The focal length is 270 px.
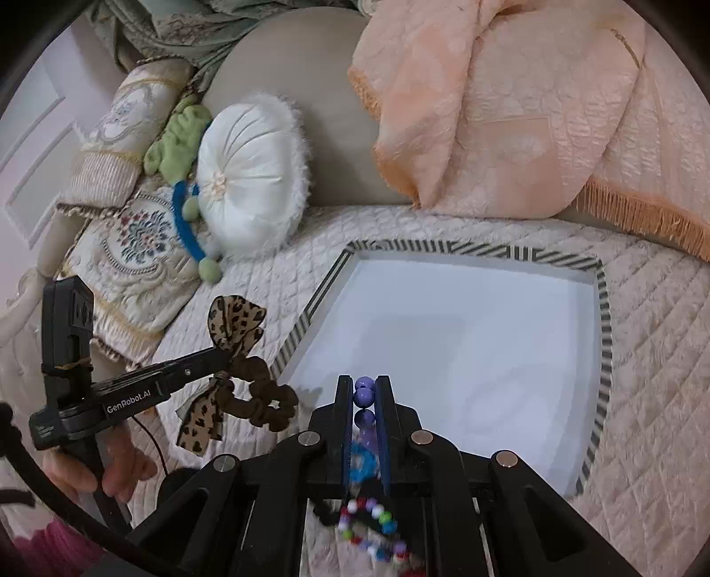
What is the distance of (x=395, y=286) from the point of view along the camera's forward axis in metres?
0.339

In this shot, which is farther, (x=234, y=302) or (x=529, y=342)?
(x=529, y=342)

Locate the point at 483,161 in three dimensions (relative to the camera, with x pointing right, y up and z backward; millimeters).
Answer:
(168, 205, -296)

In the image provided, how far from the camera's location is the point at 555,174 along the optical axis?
22.6 cm

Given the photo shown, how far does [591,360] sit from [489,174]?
0.262 m

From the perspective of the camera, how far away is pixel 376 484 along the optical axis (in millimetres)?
192

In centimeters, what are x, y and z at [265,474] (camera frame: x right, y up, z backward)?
(-2.4, -4.2, -6.1)

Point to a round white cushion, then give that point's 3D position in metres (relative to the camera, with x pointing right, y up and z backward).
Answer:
[249,177], at (-0.202, 0.258, -0.438)

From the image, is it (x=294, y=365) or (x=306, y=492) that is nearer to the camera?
(x=306, y=492)

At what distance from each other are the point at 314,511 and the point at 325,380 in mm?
145

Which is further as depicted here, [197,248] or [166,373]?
[197,248]

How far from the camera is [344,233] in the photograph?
1.585 feet

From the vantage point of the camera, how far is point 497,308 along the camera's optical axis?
0.259 m

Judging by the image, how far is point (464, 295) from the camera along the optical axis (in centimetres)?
28.6

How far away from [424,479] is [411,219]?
417mm

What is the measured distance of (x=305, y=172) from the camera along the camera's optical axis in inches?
17.27

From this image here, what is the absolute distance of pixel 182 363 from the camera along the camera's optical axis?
17.1 centimetres

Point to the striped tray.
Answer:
(601,310)

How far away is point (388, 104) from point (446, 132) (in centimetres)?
9.1
